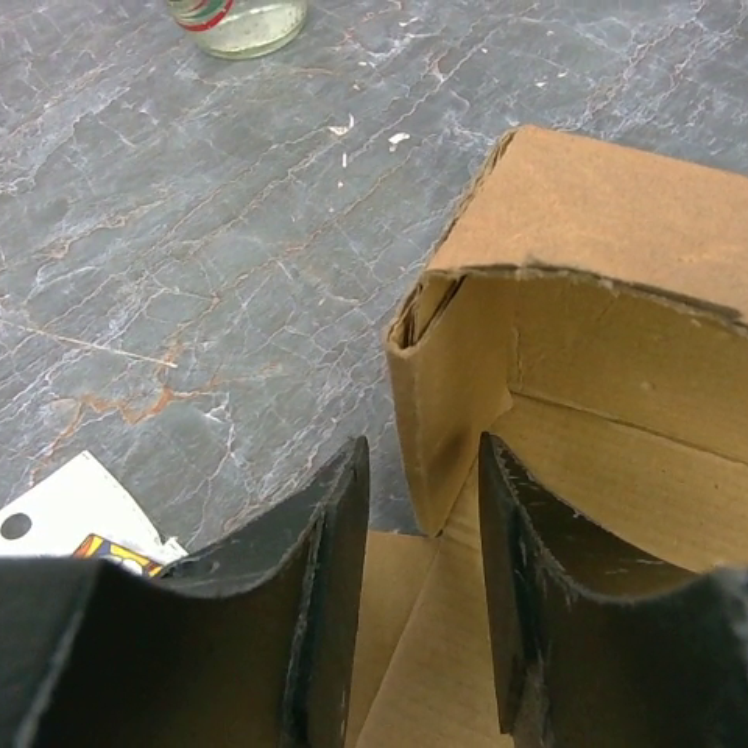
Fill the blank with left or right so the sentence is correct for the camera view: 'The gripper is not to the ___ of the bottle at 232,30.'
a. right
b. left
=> b
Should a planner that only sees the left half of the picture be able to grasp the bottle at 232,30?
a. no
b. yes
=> b
